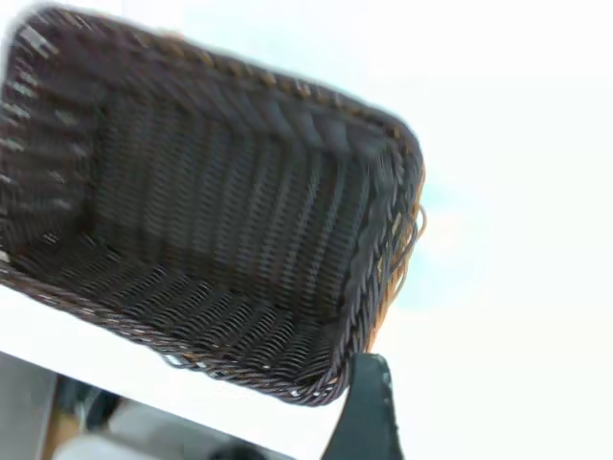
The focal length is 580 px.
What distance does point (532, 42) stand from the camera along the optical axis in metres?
0.48

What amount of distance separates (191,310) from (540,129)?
0.33 metres

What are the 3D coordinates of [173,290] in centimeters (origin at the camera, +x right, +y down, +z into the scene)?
(-11.1, 4.9, 50.7)

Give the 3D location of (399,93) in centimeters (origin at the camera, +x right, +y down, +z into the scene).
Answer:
(8.4, -12.1, 50.0)

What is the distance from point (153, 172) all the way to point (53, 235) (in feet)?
0.34

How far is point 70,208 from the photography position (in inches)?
21.07

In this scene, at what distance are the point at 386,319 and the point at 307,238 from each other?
0.10 metres

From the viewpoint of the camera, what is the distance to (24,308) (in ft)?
1.89

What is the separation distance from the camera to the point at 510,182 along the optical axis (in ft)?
1.61

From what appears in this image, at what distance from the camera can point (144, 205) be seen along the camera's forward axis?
0.54 metres

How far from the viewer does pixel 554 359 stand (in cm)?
49.5

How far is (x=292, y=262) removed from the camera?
1.694ft

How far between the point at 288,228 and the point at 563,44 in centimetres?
27.0

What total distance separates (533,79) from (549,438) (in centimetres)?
30.1

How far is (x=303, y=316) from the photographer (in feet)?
1.69

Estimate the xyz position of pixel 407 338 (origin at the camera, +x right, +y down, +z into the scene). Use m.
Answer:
(0.093, 0.091, 0.514)

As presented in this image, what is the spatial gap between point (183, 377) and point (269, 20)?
0.34 m

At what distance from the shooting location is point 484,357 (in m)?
0.50
